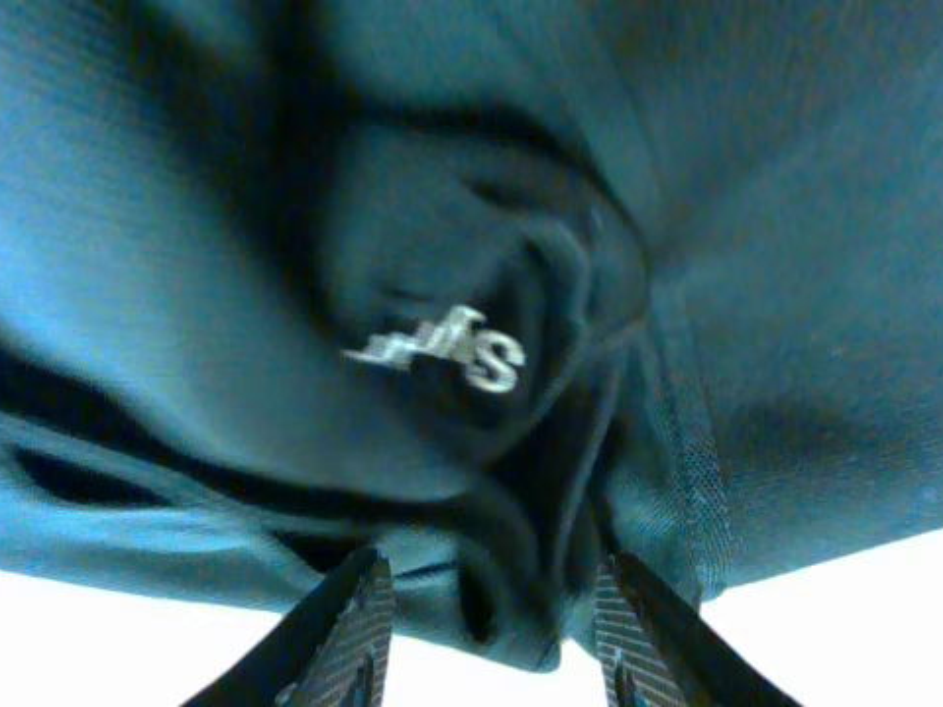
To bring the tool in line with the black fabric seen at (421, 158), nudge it left.
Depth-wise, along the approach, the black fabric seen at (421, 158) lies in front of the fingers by 4 cm.
